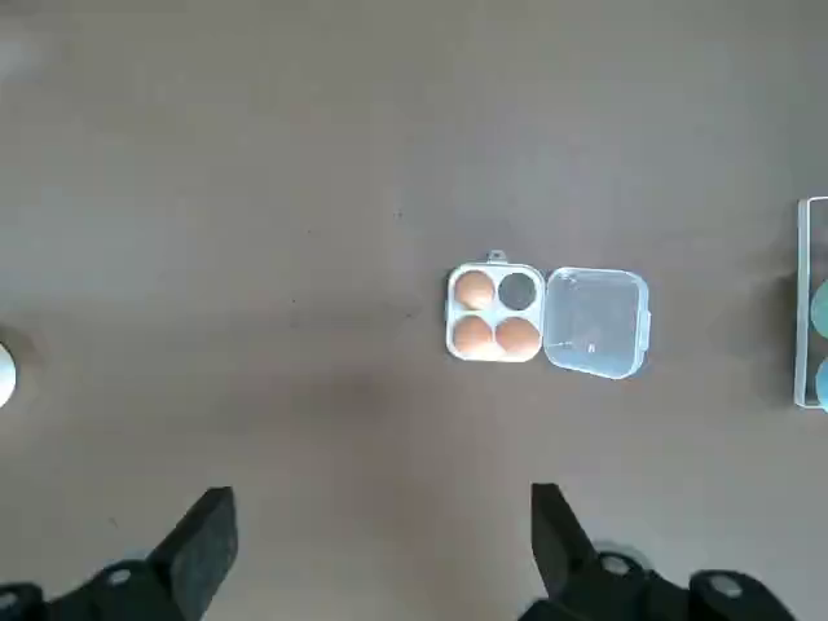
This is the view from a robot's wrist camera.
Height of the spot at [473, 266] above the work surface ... 2.7cm
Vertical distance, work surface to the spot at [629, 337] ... 9.7cm
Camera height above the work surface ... 56.3cm
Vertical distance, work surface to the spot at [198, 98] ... 0.0cm
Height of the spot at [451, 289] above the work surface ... 2.8cm
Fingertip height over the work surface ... 41.4cm
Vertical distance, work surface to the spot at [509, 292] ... 2.3cm
